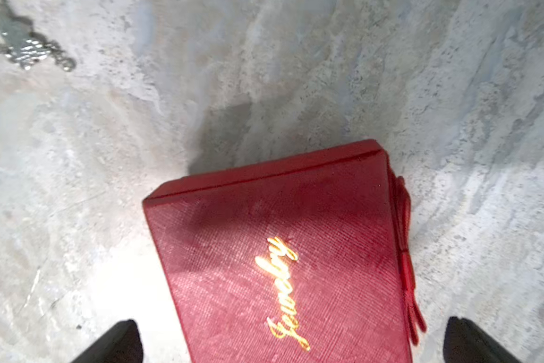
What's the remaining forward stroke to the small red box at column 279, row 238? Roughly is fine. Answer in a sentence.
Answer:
The gripper's remaining advance to be level with the small red box at column 279, row 238 is 3 centimetres.
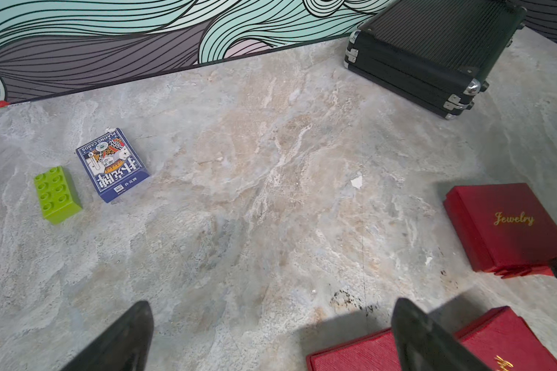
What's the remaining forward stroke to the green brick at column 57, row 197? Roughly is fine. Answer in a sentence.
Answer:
The gripper's remaining advance to be level with the green brick at column 57, row 197 is 19 centimetres.
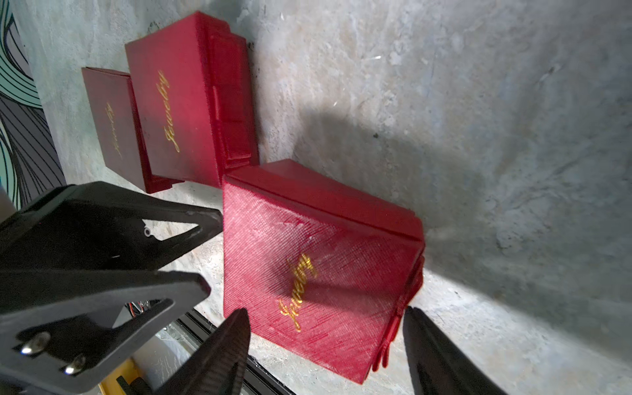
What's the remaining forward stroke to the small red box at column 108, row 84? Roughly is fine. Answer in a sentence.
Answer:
The gripper's remaining advance to be level with the small red box at column 108, row 84 is 13 centimetres.
